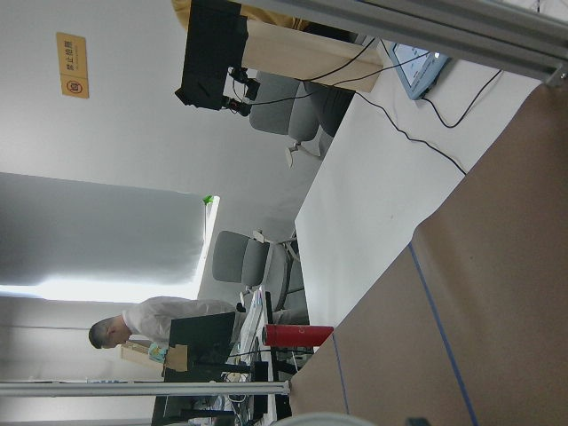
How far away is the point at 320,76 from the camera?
3.824 ft

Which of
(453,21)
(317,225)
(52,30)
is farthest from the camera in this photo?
(52,30)

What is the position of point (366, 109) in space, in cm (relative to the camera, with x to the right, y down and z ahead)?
(24.7, -30.8, 123.9)

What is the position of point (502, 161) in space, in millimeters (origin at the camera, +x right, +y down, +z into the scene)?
(308, -72, 580)

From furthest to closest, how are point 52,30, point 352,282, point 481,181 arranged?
point 52,30
point 352,282
point 481,181

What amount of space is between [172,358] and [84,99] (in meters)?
1.675

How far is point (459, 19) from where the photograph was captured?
1.379 ft

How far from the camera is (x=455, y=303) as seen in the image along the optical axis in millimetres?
643

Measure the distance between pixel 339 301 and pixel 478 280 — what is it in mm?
714

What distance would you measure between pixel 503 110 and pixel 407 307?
0.393 metres

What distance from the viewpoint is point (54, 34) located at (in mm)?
2245

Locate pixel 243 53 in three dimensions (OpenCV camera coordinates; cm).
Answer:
(-11.1, -42.4, 110.0)

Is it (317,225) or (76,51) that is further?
(76,51)

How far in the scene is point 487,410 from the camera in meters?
0.562

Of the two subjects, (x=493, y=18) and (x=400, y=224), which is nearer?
(x=493, y=18)

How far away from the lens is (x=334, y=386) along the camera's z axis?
1.024 meters

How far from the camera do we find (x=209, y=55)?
1086 mm

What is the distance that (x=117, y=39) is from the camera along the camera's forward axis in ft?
7.573

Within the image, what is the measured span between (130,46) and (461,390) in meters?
2.406

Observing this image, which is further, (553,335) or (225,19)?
(225,19)

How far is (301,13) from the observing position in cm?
39.7

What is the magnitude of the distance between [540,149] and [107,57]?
2440 millimetres

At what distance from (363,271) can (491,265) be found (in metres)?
0.589
